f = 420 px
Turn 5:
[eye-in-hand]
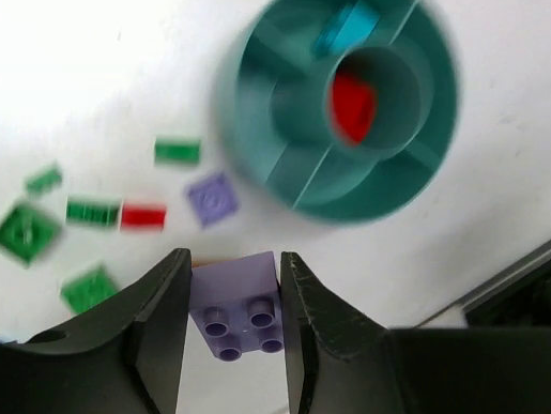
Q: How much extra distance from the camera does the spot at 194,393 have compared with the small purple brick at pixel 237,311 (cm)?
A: 21.0 cm
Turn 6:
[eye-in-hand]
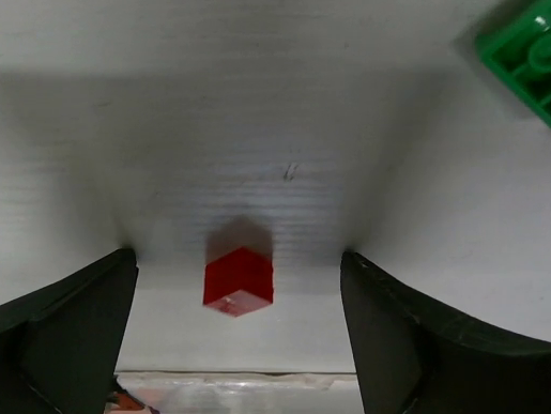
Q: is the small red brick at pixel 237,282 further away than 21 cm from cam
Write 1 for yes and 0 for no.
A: 0
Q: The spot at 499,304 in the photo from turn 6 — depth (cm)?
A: 18.6 cm
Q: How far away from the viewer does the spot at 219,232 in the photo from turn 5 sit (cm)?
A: 33.6 cm
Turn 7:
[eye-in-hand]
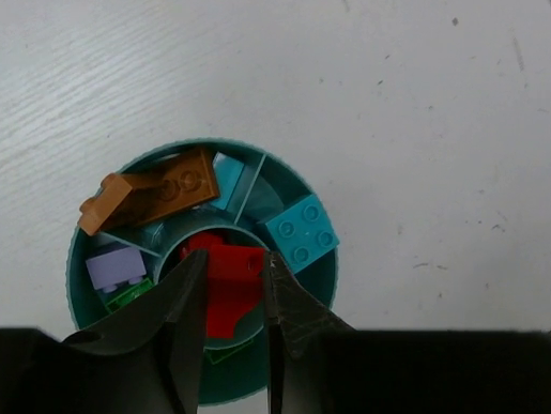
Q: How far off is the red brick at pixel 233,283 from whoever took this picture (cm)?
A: 14.0 cm
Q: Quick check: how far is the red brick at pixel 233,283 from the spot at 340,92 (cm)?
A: 24.4 cm
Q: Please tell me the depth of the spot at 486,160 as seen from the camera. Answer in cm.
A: 39.0 cm
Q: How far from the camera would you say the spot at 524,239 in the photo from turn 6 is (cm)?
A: 14.2 cm
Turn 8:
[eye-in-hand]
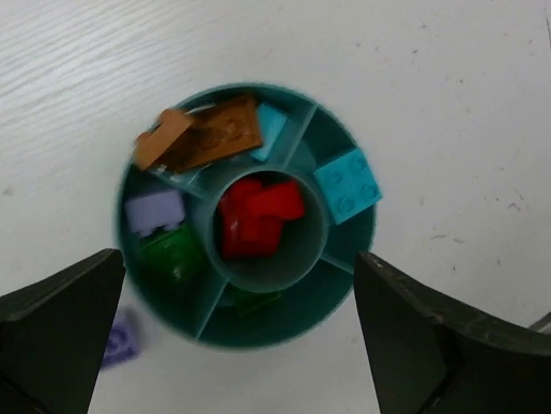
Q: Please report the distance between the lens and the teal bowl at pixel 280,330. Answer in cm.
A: 25.5 cm
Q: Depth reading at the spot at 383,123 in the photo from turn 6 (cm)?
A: 9.9 cm
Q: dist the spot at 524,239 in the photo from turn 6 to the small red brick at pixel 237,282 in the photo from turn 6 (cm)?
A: 9.5 cm
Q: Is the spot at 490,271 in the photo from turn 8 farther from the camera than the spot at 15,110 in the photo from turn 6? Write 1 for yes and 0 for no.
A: 1
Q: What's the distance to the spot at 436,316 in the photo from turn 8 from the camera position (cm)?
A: 8.9 cm
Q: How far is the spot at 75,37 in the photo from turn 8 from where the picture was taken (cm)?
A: 27.3 cm
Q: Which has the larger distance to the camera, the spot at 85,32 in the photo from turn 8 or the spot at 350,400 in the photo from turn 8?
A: the spot at 350,400 in the photo from turn 8
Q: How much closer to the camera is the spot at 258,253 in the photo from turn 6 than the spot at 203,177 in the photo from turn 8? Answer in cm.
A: 11.0 cm
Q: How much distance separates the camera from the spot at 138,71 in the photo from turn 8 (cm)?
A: 28.8 cm
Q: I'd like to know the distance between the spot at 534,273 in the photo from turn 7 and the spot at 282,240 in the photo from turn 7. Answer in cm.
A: 32.0 cm
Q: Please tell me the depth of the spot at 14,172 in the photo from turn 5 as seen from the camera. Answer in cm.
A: 28.2 cm
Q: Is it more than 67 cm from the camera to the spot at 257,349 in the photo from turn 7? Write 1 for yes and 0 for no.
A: 0
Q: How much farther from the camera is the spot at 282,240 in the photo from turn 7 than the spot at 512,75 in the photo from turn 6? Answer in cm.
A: 14.3 cm
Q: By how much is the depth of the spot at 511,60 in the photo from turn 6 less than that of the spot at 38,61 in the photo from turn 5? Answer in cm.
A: 19.8 cm
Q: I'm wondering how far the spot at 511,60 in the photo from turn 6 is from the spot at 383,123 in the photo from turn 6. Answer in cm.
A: 2.8 cm
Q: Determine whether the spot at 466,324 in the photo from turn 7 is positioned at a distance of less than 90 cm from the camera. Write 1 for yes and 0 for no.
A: 1
